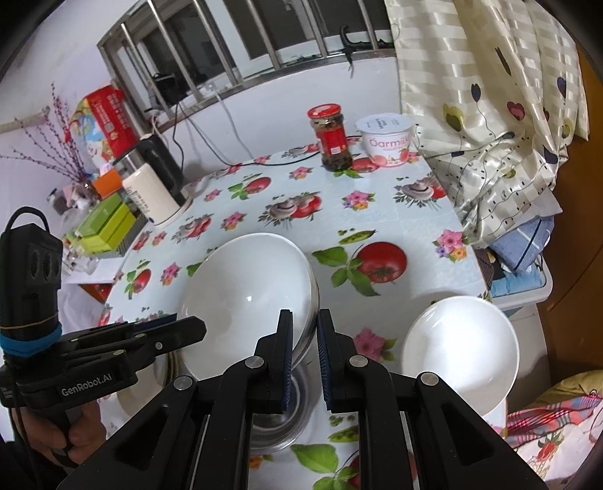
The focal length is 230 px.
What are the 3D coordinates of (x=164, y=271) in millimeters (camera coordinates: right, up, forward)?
(-285, -32, 426)

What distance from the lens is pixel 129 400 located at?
226 mm

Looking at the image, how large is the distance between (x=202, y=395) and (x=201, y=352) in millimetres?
97

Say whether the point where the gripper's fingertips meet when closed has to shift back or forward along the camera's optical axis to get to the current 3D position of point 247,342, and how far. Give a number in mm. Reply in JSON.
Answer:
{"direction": "forward", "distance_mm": 38}

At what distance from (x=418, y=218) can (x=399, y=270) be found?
0.100 m

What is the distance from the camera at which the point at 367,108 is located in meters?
0.552

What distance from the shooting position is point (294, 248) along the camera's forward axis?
0.150m

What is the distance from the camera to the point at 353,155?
1.591ft

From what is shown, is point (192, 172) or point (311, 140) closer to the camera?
point (311, 140)

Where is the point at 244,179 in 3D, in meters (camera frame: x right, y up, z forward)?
(-0.147, 0.199, 0.566)

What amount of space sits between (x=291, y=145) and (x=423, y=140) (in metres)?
0.402

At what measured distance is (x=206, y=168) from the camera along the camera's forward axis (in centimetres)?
78.1

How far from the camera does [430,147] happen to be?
47.8 cm

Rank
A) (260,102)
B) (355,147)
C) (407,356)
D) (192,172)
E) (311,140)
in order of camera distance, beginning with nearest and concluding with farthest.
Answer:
(407,356)
(355,147)
(260,102)
(311,140)
(192,172)

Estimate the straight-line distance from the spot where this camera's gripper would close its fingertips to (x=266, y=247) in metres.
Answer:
0.063

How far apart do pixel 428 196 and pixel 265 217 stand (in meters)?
0.291

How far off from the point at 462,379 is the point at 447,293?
105mm

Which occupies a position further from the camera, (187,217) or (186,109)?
(186,109)

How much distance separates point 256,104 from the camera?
0.583 meters

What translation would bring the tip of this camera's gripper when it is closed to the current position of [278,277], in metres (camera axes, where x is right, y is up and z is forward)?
(-0.018, 0.020, 0.044)

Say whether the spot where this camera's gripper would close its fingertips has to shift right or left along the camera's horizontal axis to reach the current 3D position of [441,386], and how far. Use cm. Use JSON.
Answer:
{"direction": "right", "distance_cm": 4.8}

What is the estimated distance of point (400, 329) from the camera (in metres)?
0.227

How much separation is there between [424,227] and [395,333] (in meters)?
0.163

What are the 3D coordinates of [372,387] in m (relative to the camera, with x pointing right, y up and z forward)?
(0.023, -0.043, 0.064)

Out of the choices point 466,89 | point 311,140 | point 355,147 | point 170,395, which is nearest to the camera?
point 170,395

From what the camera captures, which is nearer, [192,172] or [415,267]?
[415,267]

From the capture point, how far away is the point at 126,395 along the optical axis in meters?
0.233
